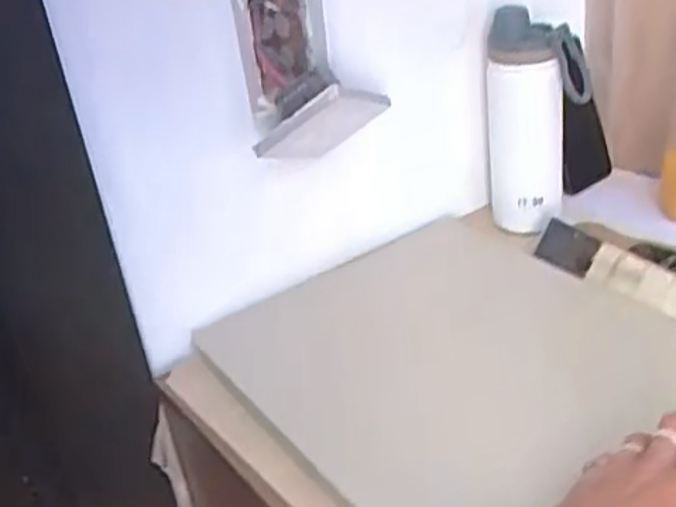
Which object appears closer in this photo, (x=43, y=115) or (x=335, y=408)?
(x=43, y=115)

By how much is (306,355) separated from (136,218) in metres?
0.35

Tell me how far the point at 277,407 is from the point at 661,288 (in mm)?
379

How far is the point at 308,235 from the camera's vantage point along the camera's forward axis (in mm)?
944

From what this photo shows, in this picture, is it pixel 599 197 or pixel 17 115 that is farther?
pixel 599 197

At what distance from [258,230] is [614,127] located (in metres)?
0.48

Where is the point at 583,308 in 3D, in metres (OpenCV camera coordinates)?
(0.236, 0.053, 0.769)

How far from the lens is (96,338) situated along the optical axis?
66.6 centimetres

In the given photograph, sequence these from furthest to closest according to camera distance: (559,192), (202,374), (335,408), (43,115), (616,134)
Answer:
(616,134) → (559,192) → (335,408) → (202,374) → (43,115)

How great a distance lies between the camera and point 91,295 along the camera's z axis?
2.124ft

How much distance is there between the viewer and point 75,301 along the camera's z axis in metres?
0.64

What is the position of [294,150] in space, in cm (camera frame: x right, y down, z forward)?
(-4.0, -9.4, 72.8)

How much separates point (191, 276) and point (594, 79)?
1.908 ft

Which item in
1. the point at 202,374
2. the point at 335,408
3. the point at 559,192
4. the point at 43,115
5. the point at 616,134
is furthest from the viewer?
the point at 616,134

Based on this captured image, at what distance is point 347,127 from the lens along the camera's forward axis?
749 mm

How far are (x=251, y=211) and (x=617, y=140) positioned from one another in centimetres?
48.3

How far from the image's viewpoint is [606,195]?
3.169 ft

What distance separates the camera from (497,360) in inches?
32.20

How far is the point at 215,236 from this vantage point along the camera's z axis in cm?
96.8

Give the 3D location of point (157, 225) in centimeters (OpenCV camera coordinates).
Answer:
(-22.6, -3.5, 100.2)

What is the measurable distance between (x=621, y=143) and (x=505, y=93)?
289mm

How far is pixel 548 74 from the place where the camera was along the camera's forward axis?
81.1cm

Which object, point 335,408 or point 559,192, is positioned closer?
point 335,408
